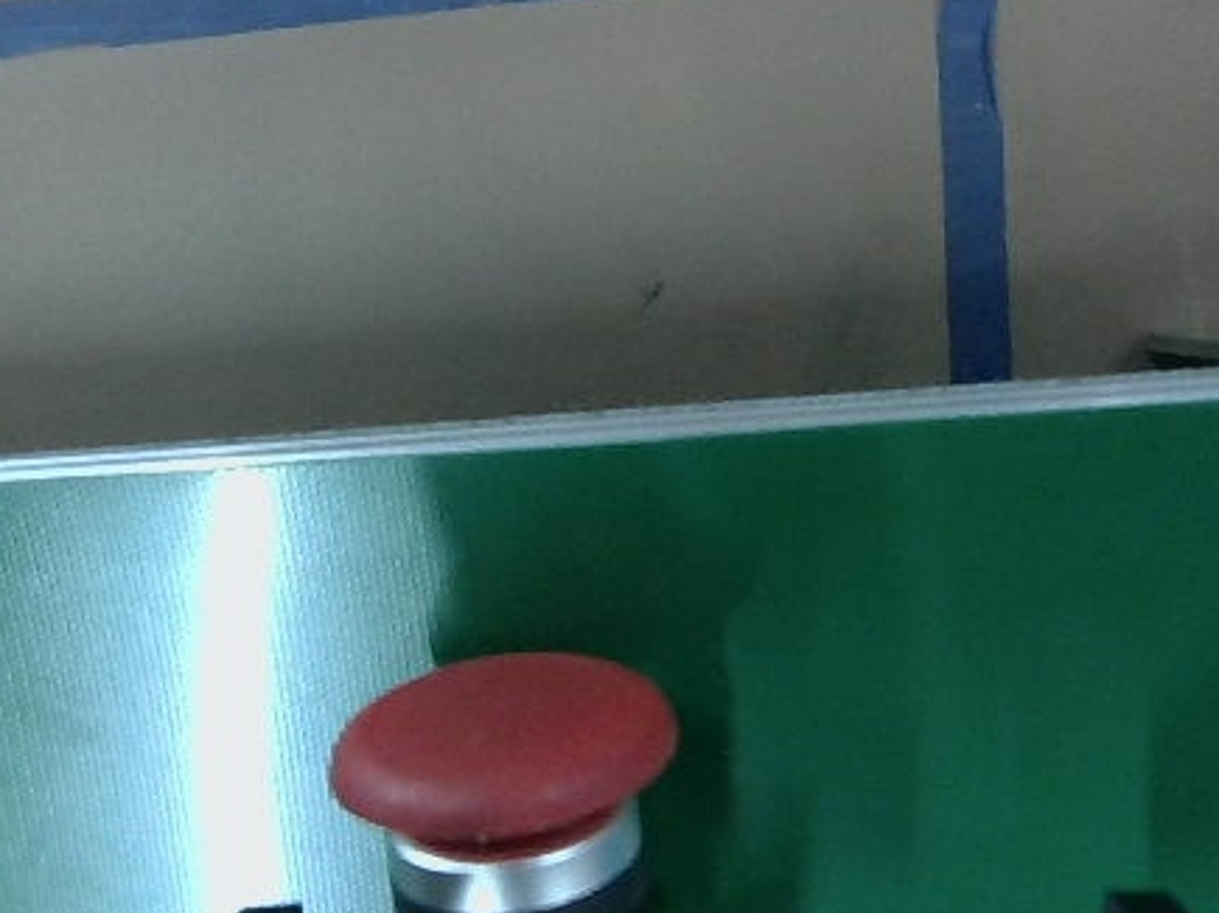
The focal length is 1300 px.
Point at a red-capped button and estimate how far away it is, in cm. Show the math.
Location: (491, 754)
Edges: (330, 769), (674, 740)
Apparent size = sqrt((674 - 330)^2 + (769 - 740)^2) = 345 px
Physical size ≈ 3.9 cm
Distance = focal length * physical size / apparent size = 1300 * 3.9 / 345 = 14.7 cm
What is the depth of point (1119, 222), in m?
0.219
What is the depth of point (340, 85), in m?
0.230
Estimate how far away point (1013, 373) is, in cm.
22.4
